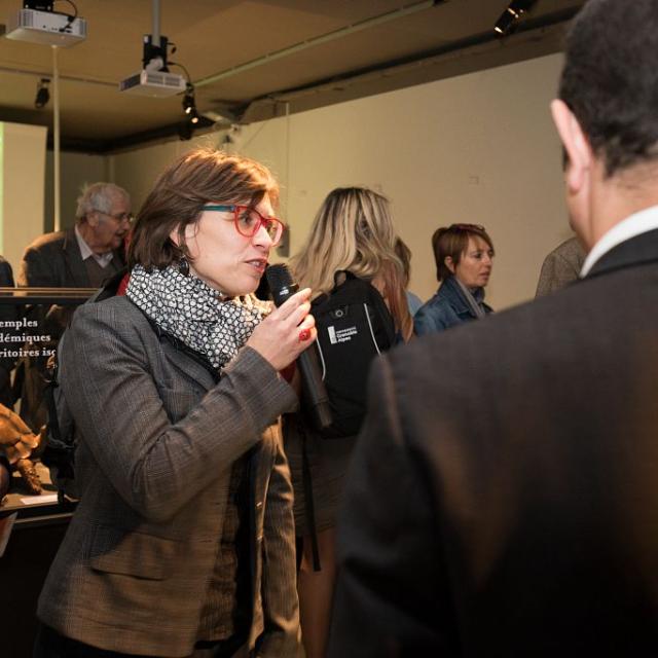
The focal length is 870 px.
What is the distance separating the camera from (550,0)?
6.38 m

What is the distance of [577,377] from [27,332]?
197cm

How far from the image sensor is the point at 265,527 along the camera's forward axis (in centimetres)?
168

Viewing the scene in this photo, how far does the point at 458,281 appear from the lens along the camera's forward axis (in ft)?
14.3

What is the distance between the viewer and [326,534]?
2.88 m

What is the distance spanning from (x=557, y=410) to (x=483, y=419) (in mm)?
56

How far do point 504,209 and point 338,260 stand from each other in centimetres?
390

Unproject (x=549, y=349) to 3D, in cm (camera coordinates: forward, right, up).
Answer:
(67, 17, -2)

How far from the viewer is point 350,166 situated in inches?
325

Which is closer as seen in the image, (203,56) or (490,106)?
(490,106)

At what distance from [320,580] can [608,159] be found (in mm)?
2400

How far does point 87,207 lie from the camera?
16.7 ft

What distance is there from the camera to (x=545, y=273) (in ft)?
11.3

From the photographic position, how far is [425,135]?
743cm

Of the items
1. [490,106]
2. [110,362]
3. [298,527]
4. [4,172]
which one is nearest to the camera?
[110,362]

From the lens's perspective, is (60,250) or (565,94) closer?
(565,94)

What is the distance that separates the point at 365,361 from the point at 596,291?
2047mm

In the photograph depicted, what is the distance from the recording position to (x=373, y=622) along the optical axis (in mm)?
685

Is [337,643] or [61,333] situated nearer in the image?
[337,643]

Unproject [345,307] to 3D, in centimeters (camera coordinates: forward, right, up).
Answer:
(278, 5, 7)

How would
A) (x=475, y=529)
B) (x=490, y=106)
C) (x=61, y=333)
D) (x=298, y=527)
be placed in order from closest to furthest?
(x=475, y=529)
(x=61, y=333)
(x=298, y=527)
(x=490, y=106)

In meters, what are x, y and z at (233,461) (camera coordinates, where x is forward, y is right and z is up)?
(1.47, -0.16, -0.22)

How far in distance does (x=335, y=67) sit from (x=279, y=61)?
59 cm
